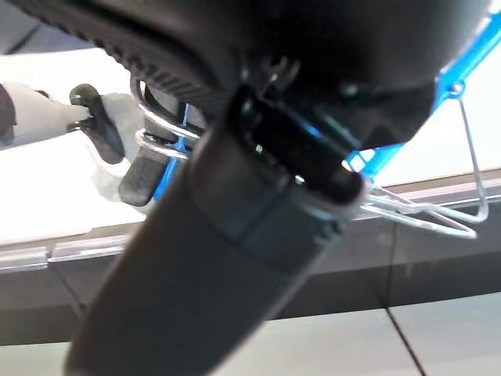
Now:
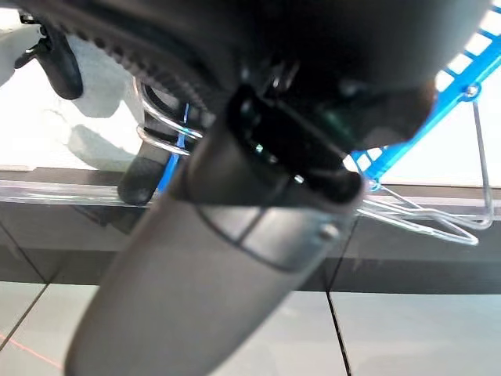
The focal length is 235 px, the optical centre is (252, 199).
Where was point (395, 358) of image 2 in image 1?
[481, 368]
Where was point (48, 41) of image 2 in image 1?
[95, 119]
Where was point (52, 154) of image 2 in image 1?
[105, 214]
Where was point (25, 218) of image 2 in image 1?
[86, 274]
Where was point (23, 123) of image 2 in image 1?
[81, 191]
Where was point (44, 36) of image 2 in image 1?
[91, 116]
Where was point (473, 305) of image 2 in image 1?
out of view
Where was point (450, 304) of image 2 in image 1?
out of view
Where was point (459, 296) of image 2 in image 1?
out of view
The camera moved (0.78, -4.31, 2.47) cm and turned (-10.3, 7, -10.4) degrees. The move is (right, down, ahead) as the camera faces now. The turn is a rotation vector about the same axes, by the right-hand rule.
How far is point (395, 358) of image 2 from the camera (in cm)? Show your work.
Match in image 1: (481, 368)
Lens distortion: too large to triangulate
Estimated depth ≈ 51.0 cm
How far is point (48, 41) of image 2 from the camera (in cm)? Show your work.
Match in image 1: (95, 119)
Lens distortion: too large to triangulate
Estimated depth ≈ 40.7 cm
